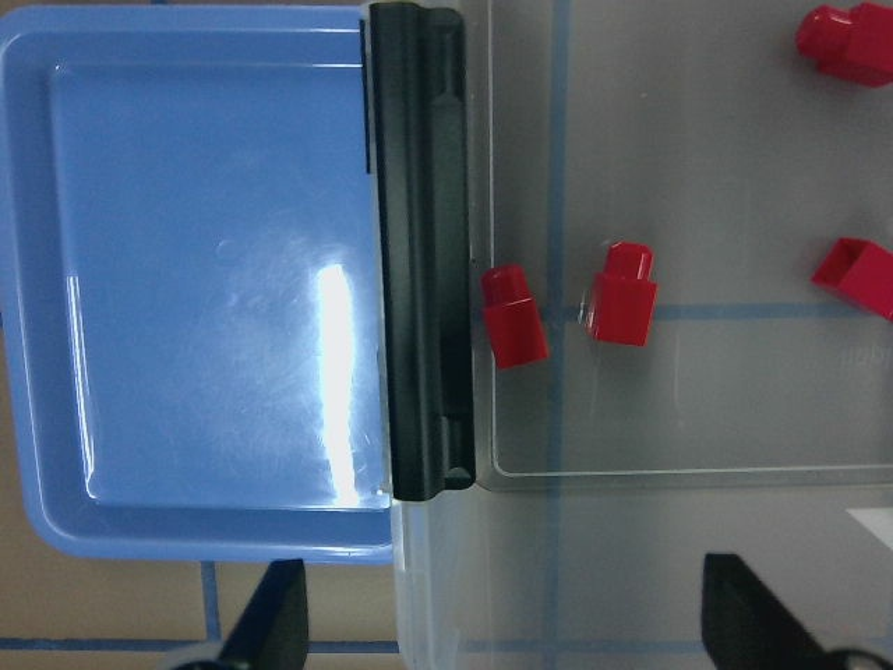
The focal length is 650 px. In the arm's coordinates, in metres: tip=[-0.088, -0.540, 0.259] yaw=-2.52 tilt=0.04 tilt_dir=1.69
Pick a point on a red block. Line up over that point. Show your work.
Red block: at (512, 321)
Going straight down, the gripper lands at: (480, 366)
Gap right in the image ≈ 0.019 m
Gap up in the image ≈ 0.033 m
Image right, in the arm's axes = (cos(yaw), sin(yaw)) = (cos(-2.52), sin(-2.52)) = (-0.813, -0.582)
Image up, in the arm's axes = (-sin(yaw), cos(yaw)) = (0.582, -0.813)
Move = gap right × image right + gap up × image up = 0.019 × (-0.813, -0.582) + 0.033 × (0.582, -0.813) = (0.004, -0.038) m
New position = tip + move = (-0.088, -0.540) + (0.004, -0.038) = (-0.084, -0.578) m
Distance to move = √(0.004² + (-0.038)²) = 0.038 m
Lined up before the move (within 0.02 m)? 0.038 ≥ 0.02, so no
